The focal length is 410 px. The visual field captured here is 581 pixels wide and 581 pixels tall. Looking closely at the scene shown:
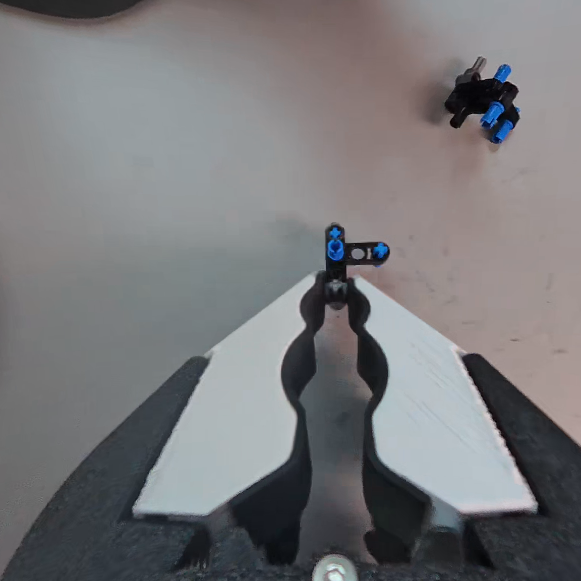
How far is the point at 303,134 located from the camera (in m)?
0.184

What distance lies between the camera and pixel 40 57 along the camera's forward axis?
0.219 m

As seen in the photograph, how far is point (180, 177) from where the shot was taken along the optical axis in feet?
0.620

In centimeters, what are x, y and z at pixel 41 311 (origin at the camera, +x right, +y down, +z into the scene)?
(-10.1, 1.0, 18.3)

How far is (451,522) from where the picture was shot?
5.8cm

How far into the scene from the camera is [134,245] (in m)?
0.184

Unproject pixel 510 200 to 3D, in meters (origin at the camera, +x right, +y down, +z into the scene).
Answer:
(0.091, -0.037, 0.159)

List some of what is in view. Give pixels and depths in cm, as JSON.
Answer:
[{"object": "grey table", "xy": [169, 173], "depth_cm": 19.0}]

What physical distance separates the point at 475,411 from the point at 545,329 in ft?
0.302

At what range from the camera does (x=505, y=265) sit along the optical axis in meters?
0.153

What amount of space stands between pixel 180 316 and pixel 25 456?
3.12 inches

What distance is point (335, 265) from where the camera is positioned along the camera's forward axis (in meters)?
0.145

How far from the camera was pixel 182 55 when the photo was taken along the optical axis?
0.206 meters
